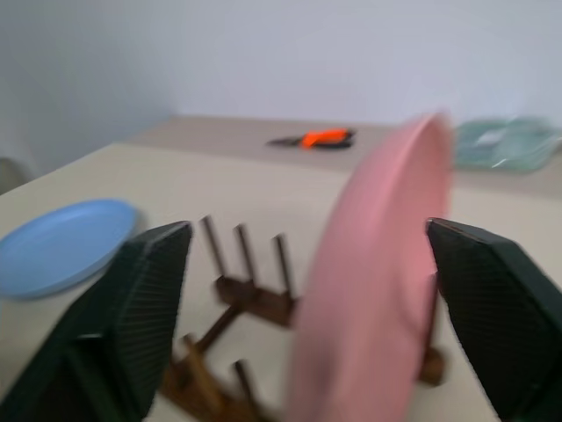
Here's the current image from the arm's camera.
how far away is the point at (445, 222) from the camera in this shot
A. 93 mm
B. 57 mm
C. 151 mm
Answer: A
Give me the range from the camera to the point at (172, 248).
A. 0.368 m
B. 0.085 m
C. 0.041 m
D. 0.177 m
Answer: B
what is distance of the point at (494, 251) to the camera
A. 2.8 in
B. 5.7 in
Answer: A
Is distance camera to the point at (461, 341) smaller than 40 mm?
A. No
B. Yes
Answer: A
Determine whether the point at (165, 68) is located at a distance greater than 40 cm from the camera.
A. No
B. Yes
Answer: B
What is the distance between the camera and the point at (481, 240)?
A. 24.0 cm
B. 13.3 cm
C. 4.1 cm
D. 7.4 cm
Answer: D
